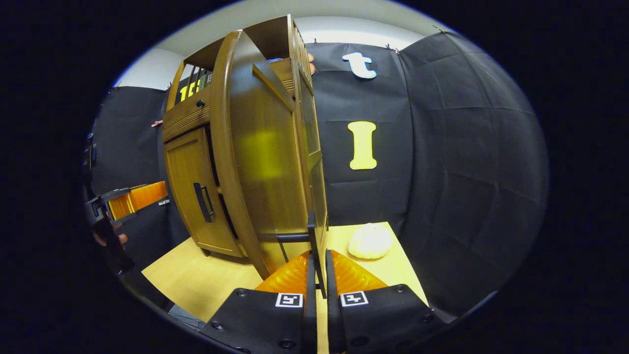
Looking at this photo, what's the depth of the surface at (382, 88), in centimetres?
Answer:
Maybe 76.8 cm.
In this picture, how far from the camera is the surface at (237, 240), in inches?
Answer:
It's roughly 18.4 in from the lens.
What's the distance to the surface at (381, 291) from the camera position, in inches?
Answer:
Somewhere near 2.4 in.
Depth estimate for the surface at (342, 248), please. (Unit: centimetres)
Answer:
Roughly 61.3 cm from the viewpoint.
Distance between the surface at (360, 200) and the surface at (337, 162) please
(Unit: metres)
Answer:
Best guess: 0.311 m.
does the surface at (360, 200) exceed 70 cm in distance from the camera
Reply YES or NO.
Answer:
YES
